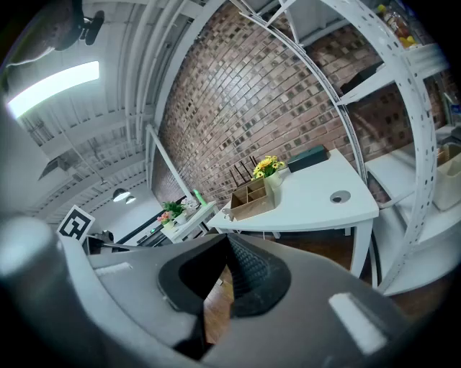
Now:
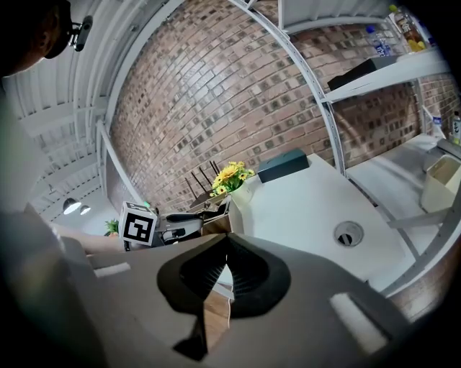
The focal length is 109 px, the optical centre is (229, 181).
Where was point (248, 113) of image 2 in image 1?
[279, 118]
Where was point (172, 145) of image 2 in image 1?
[218, 144]
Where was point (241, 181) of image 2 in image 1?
[274, 169]
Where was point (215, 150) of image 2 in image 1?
[254, 148]
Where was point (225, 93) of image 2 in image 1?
[260, 102]
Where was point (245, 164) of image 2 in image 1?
[278, 158]
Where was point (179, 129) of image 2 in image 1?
[224, 132]
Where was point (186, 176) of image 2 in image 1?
[229, 169]
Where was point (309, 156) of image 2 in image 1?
[331, 151]
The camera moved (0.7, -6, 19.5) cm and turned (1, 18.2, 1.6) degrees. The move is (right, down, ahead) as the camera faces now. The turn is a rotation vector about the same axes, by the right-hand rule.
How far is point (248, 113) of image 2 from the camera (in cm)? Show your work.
Same point in image 1: (279, 118)
Lens distortion: too large to triangulate
Depth ≈ 54.1 cm
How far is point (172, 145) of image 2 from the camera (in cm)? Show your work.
Same point in image 1: (218, 144)
Lens distortion: too large to triangulate
Depth ≈ 81.8 cm
